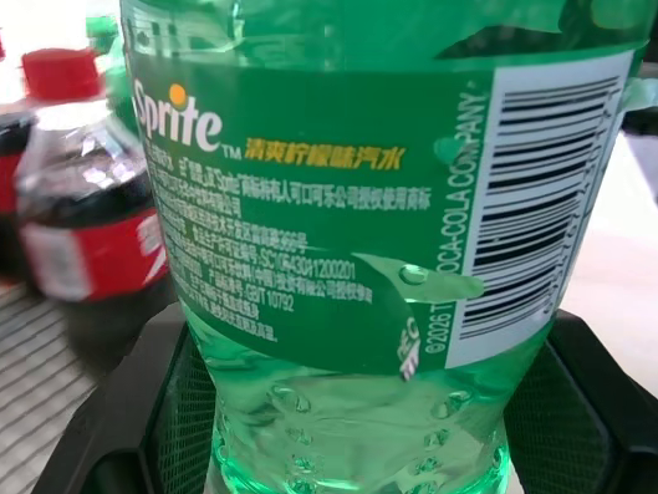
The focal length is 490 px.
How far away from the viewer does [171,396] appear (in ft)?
0.21

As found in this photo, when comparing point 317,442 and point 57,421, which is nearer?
point 317,442

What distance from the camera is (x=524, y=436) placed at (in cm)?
7.7

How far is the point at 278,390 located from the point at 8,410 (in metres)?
0.23

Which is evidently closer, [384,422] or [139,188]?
[384,422]

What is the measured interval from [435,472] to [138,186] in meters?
0.17

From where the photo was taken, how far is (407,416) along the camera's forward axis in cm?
6.3

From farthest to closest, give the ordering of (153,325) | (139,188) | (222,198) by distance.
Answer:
(139,188) → (153,325) → (222,198)

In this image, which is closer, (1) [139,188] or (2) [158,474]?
(2) [158,474]

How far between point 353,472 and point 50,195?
0.540ft

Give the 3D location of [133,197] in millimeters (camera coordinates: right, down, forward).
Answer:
(-78, -20, 194)

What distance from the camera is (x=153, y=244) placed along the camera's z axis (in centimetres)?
20.4

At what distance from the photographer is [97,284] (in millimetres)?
194

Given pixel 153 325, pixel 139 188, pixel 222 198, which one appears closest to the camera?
pixel 222 198

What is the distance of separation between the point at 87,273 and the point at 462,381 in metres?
0.17

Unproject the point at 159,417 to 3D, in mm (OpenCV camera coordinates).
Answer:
(-21, 21, 59)

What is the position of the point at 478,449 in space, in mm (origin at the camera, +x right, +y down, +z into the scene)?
(22, 30, 73)

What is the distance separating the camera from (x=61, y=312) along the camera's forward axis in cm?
20.7

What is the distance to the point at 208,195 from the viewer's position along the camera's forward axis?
0.06m

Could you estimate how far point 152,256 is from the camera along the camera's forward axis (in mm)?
204

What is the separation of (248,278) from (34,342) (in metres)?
0.26

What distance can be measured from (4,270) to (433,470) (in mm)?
301

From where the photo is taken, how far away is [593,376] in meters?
0.07
